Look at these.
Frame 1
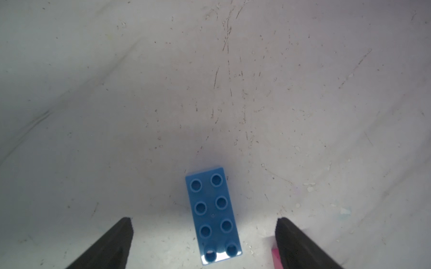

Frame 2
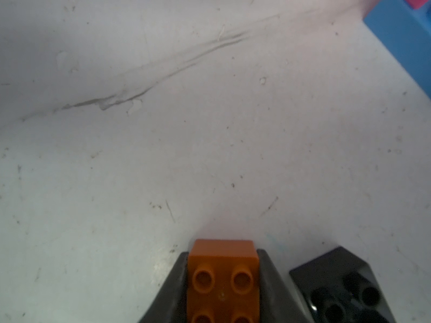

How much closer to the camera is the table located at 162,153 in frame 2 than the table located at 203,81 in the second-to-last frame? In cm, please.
4.7 centimetres
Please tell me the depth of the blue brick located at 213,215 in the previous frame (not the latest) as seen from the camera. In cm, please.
Around 12.3 centimetres
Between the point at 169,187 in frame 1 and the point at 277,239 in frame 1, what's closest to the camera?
The point at 277,239 in frame 1
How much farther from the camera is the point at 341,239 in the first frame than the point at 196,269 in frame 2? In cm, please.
6.8 centimetres
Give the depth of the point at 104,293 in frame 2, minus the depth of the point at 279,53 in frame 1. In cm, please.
-5.9 centimetres
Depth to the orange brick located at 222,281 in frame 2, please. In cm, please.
Around 8.1 centimetres
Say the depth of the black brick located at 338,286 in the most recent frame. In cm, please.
Around 7.9 centimetres
